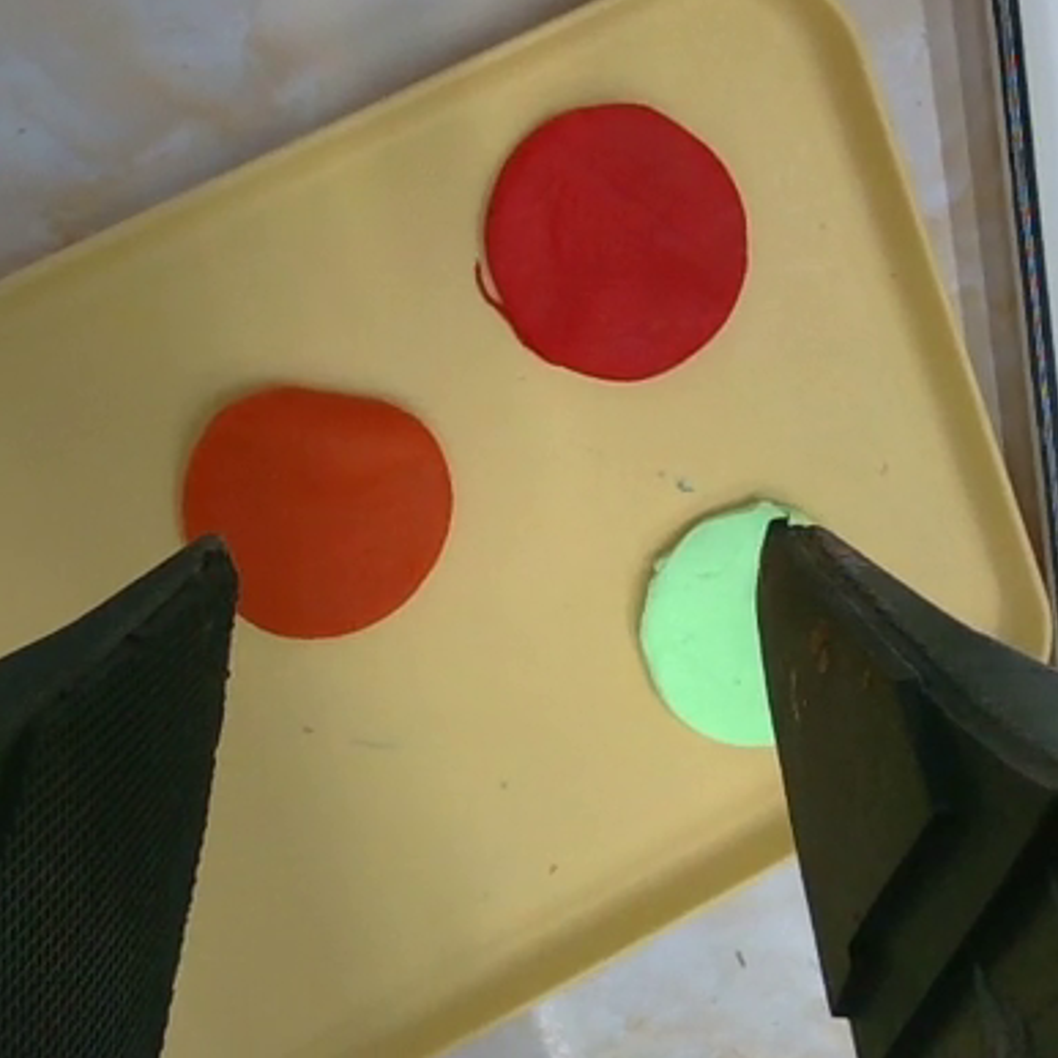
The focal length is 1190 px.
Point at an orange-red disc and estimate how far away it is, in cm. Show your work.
Pixel: (315, 512)
Edge pixels: (181, 512), (452, 512)
Size in pixels = 452 - 181 = 271 px
True size ~ 6.2 cm
Depth = focal length * true size / size in pixels = 1190 * 6.2 / 271 = 27.2 cm
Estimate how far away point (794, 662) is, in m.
0.13
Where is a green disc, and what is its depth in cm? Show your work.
Pixel: (717, 624)
Edge pixels: (698, 733), (733, 509)
Size in pixels = sqrt((733 - 698)**2 + (733 - 509)**2) = 227 px
True size ~ 6.0 cm
Depth = focal length * true size / size in pixels = 1190 * 6.0 / 227 = 31.5 cm
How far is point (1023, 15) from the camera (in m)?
0.28
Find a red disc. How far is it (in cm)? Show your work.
Pixel: (611, 241)
Edge pixels: (616, 105), (616, 381)
Size in pixels = 381 - 105 = 276 px
True size ~ 6.3 cm
Depth = focal length * true size / size in pixels = 1190 * 6.3 / 276 = 27.2 cm
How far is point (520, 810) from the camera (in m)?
0.30
